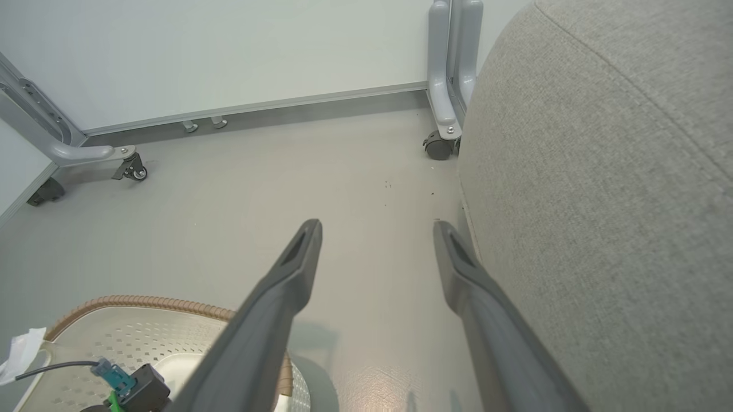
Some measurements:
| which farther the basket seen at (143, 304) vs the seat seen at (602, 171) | The basket. |
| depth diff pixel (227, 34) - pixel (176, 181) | -9.2 cm. |
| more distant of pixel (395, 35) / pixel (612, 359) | Pixel (395, 35). |
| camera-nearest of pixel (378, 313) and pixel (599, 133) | Pixel (599, 133). |
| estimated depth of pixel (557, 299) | 16.3 cm. |
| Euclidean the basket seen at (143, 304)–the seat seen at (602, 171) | 41.9 cm. |
